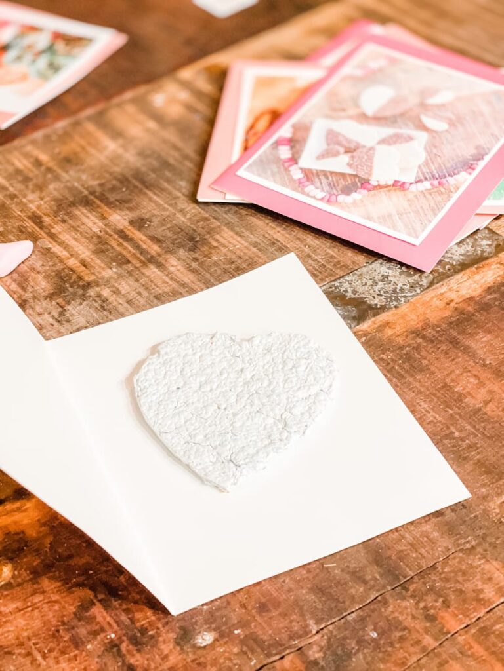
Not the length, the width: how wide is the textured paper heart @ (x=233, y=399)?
About 7 cm.
